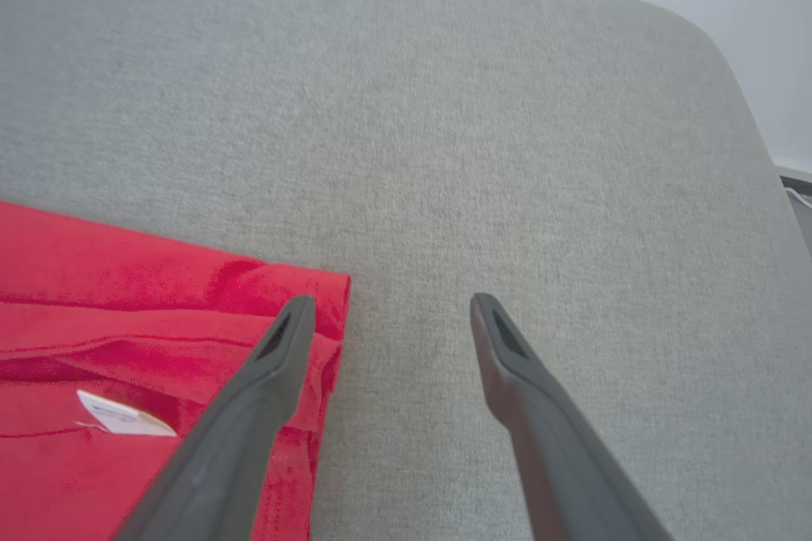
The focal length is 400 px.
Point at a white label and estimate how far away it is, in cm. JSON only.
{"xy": [122, 415], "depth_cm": 13.8}
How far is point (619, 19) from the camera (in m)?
0.333
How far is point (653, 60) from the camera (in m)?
0.313
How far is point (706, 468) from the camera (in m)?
0.197
